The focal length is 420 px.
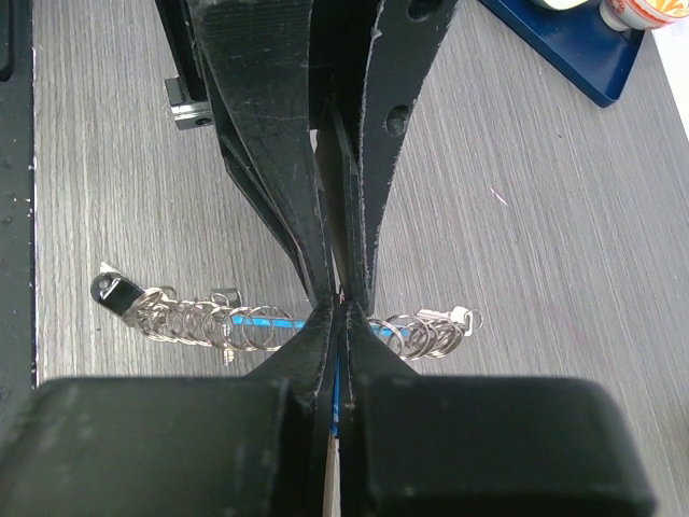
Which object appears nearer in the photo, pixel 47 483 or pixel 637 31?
pixel 47 483

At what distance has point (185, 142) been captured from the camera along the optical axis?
0.310m

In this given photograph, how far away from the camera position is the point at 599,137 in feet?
1.539

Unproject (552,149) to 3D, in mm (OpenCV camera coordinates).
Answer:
(217, -114, 439)

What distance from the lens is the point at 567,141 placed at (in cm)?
45.0

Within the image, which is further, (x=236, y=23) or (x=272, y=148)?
(x=272, y=148)

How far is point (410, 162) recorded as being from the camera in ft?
1.227

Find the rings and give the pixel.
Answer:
(199, 322)

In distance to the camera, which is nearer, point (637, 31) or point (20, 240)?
point (20, 240)

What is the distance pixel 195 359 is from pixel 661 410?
43.2cm

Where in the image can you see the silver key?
(443, 317)

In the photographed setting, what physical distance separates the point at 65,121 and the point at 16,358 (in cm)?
15.8

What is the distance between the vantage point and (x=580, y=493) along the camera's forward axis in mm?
29

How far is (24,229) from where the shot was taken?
263 mm

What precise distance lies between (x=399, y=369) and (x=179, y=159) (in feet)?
0.902

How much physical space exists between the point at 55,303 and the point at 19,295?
0.020 meters

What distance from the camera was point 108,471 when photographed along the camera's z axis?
0.030m

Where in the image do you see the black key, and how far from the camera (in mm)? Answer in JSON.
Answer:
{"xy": [113, 288], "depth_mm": 270}

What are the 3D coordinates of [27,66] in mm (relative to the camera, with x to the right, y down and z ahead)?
(-219, -131, 286)

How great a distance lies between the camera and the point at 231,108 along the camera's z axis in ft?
0.315
